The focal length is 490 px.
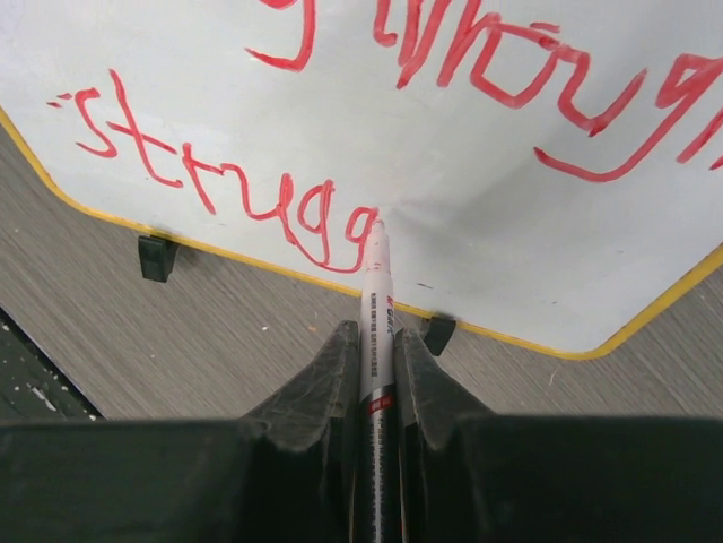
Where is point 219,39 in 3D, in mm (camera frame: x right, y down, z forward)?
(-43, -71, 152)

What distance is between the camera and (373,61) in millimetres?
141

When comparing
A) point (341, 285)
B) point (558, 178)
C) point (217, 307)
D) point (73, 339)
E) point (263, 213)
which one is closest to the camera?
point (558, 178)

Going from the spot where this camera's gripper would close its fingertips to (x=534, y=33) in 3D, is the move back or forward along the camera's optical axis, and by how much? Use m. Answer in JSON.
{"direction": "back", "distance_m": 0.030}

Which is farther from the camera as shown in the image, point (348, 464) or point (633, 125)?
point (633, 125)

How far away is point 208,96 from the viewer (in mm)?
174

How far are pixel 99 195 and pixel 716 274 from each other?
0.33m

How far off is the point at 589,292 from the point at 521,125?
0.291ft

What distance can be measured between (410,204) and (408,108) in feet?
0.14

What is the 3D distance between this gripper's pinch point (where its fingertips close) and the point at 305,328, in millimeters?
152

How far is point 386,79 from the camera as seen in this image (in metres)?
0.14

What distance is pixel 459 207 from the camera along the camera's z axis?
0.18 m

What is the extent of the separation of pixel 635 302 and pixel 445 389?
0.455ft

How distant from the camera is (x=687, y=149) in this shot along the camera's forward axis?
0.13m

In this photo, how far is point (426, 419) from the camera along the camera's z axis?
7.7cm

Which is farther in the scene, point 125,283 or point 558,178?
point 125,283

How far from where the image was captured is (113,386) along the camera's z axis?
324mm

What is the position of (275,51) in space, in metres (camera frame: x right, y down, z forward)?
(-0.026, -0.066, 0.149)

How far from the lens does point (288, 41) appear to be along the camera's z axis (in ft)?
0.47

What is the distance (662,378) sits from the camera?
0.27 meters

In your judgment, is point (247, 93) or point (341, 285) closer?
point (247, 93)

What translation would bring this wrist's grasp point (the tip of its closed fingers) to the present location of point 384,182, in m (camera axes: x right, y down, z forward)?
(0.004, -0.053, 0.033)

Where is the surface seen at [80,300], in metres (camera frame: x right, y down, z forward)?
(-0.177, 0.018, 0.317)

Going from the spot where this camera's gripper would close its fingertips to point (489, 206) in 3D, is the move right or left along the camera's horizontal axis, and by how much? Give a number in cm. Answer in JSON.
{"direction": "right", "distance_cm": 4.1}

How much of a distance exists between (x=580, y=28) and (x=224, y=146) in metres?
0.13

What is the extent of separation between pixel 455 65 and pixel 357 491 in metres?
0.11

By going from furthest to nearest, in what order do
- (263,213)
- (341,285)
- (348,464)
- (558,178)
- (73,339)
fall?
(73,339), (341,285), (263,213), (558,178), (348,464)
